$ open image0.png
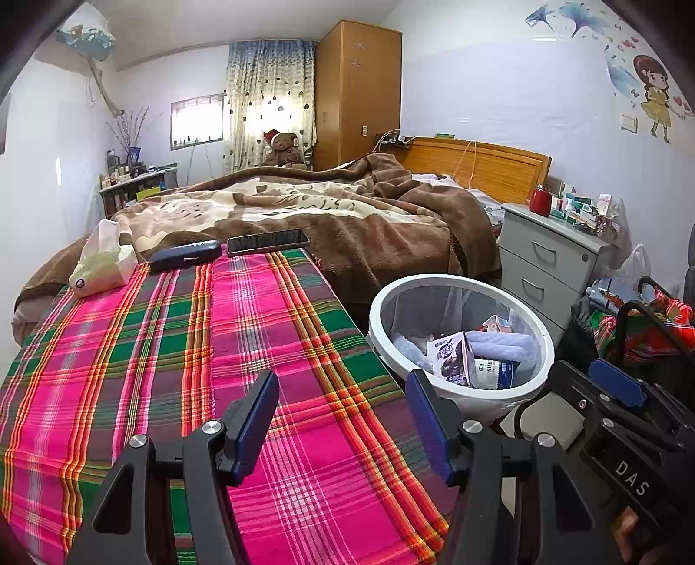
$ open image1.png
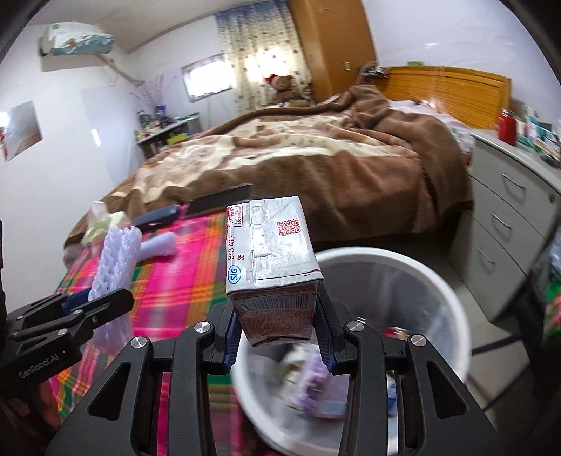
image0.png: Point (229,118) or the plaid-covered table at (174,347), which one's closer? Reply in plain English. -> the plaid-covered table at (174,347)
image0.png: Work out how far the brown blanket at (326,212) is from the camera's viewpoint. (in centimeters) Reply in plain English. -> Roughly 75.4 centimetres from the viewpoint.
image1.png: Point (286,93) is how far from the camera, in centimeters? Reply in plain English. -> 208.1 centimetres from the camera.
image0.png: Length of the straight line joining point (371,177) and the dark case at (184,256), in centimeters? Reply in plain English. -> The distance is about 123.6 centimetres.
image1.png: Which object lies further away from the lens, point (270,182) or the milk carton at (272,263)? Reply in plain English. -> The farther one is point (270,182).
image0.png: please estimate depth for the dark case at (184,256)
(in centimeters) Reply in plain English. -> Estimated at 40.4 centimetres.
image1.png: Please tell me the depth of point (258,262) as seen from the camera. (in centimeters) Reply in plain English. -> Around 7.8 centimetres.
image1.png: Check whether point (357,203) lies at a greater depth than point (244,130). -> nope
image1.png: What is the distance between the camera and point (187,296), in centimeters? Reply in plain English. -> Close to 26.4 centimetres.
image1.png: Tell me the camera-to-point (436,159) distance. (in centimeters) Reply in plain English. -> 48.7 centimetres or so.
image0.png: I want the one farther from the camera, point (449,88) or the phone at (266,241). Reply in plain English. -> Farther: point (449,88)
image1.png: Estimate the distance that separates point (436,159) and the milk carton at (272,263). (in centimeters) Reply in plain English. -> They're about 67.7 centimetres apart.
